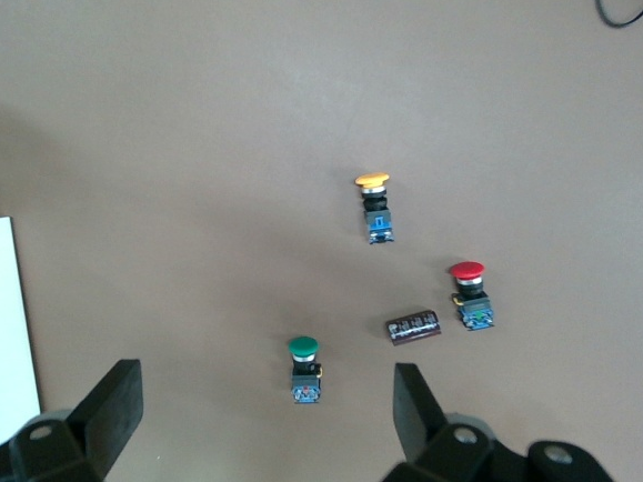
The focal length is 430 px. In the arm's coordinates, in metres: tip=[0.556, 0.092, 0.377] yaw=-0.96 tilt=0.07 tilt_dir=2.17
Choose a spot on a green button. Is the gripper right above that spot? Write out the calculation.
Green button: pixel (303, 345)
Spot straight below the gripper: (311, 229)
Error right in the image ≈ -0.011 m
Error up in the image ≈ -0.148 m
Image right, in the arm's axes = (cos(yaw), sin(yaw)) = (cos(-0.96), sin(-0.96)) = (0.574, -0.819)
Image up, in the arm's axes = (-sin(yaw), cos(yaw)) = (0.819, 0.574)
Move = error right × image right + error up × image up = -0.011 × (0.574, -0.819) + (-0.148) × (0.819, 0.574) = (-0.128, -0.076) m
Target = tip + move = (0.556, 0.092) + (-0.128, -0.076) = (0.428, 0.016) m
Distance to move = √((-0.128)² + (-0.076)²) = 0.149 m
Lined up (within 0.02 m)? 0.149 ≥ 0.02, so no
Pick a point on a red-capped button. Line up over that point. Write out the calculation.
Red-capped button: pixel (466, 270)
Spot straight below the gripper: (311, 229)
Error right in the image ≈ 0.188 m
Error up in the image ≈ -0.049 m
Image right, in the arm's axes = (cos(yaw), sin(yaw)) = (cos(-0.96), sin(-0.96)) = (0.574, -0.819)
Image up, in the arm's axes = (-sin(yaw), cos(yaw)) = (0.819, 0.574)
Move = error right × image right + error up × image up = 0.188 × (0.574, -0.819) + (-0.049) × (0.819, 0.574) = (0.068, -0.182) m
Target = tip + move = (0.556, 0.092) + (0.068, -0.182) = (0.624, -0.090) m
Distance to move = √(0.068² + (-0.182)²) = 0.194 m
Lined up before the move (within 0.02 m)? 0.194 ≥ 0.02, so no
